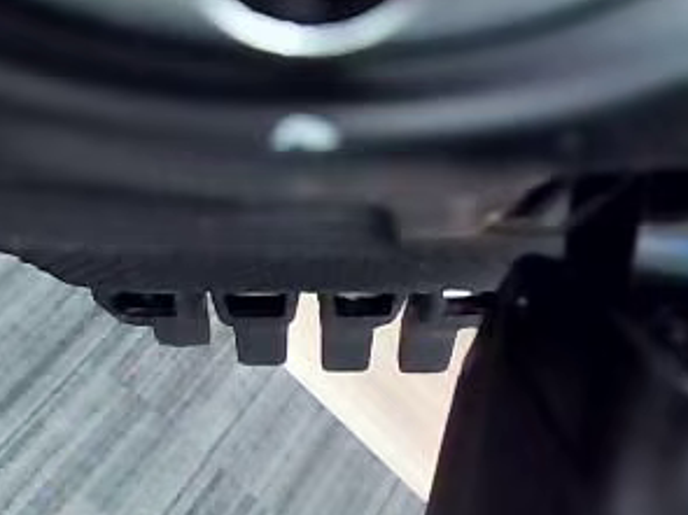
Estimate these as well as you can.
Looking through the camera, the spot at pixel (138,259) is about 78 mm away.
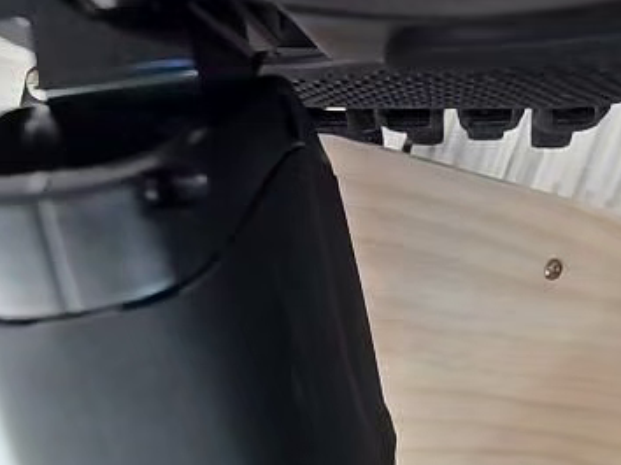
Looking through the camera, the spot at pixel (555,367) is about 195 mm away.
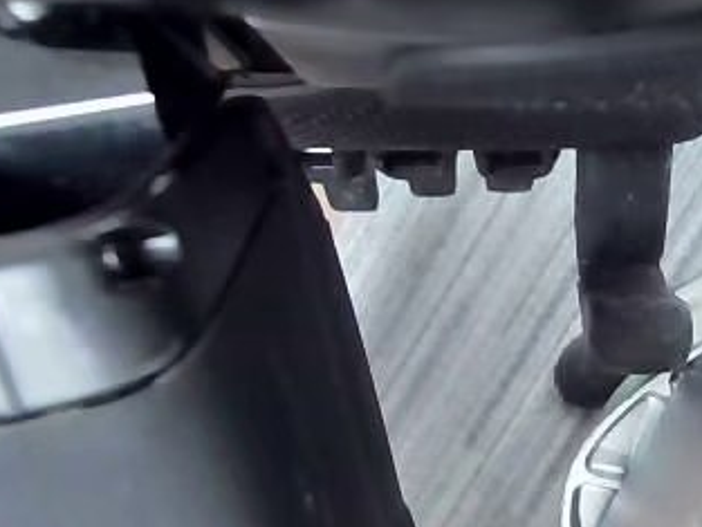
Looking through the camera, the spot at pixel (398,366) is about 632 mm away.
